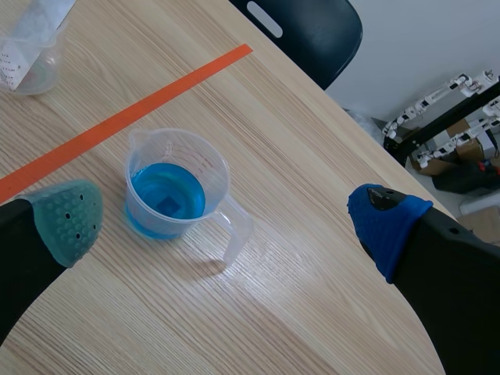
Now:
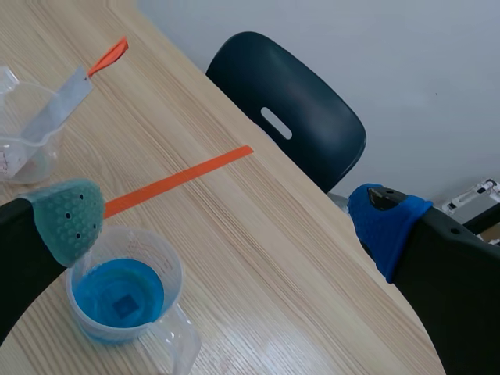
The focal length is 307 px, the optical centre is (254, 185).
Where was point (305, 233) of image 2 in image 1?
[312, 132]
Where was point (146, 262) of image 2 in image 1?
[182, 164]
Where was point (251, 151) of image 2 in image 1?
[251, 50]
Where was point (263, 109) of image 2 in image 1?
[250, 4]
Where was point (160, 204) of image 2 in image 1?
[174, 109]
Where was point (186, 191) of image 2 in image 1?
[196, 94]
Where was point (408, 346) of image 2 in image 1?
hidden
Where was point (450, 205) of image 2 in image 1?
[423, 102]
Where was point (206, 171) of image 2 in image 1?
[211, 73]
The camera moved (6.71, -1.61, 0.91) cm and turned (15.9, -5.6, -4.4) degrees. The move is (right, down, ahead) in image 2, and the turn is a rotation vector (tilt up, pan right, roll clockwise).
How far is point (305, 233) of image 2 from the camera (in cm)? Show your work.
Same point in image 1: (312, 132)
Lens distortion: small
Corrected for the turn = (312, 132) rotated by (-15.9, 5.6, 4.4) degrees = (344, 223)
Parallax in x = 344 - 305 = 39 px
Pixels from centre = 344 - 254 = 90 px
Depth = (focal length * move right - pixels from centre * move ahead) / parallax = (307 * 6.71 - 90 * 0.91) / 39 = (2059.97 - 81.9) / 39 = 1978.07 / 39 = 50.7 cm
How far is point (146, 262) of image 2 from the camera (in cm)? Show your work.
Same point in image 1: (182, 164)
Lens distortion: small
Corrected for the turn = (182, 164) rotated by (-15.9, 5.6, 4.4) degrees = (211, 245)
Parallax in x = 211 - 146 = 65 px
Pixels from centre = 211 - 254 = -43 px
Depth = (focal length * move right - pixels from centre * move ahead) / parallax = (307 * 6.71 - (-43) * 0.91) / 65 = (2059.97 - (-39.13)) / 65 = 2099.1 / 65 = 32.3 cm
